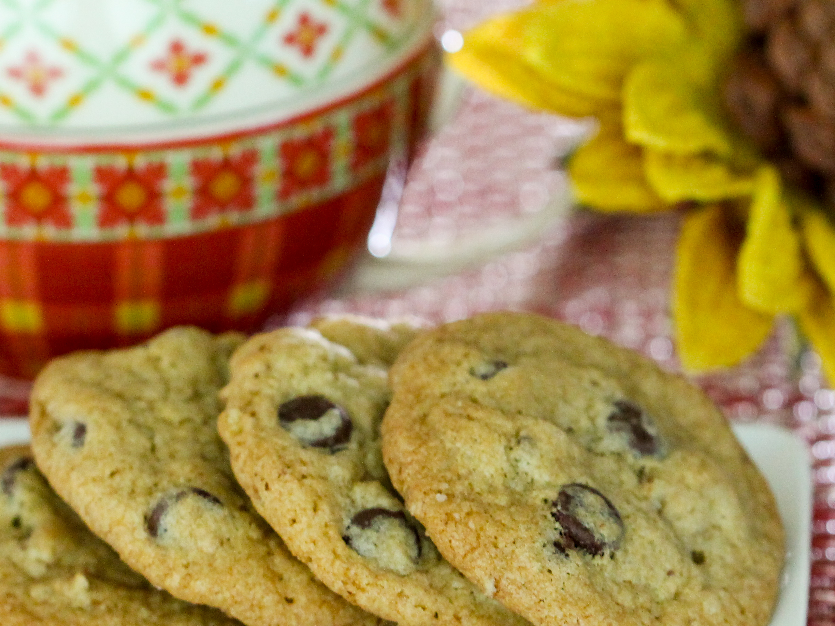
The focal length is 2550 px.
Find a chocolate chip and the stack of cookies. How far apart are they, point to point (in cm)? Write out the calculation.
Chocolate chip: pixel (171, 502), depth ≈ 40.7 cm
Stack of cookies: pixel (354, 506), depth ≈ 40.5 cm
Gap across the image ≈ 2.9 cm
Depth gap = 40.7 - 40.5 = 0.2 cm
Total distance = √(gap across the image² + depth gap²) = √(2.9² + 0.2²) = 2.9 cm
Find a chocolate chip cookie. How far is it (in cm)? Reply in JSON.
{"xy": [54, 580], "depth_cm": 41.8}
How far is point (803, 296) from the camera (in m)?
0.47
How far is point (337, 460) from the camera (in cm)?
41.2
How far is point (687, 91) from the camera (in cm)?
48.6
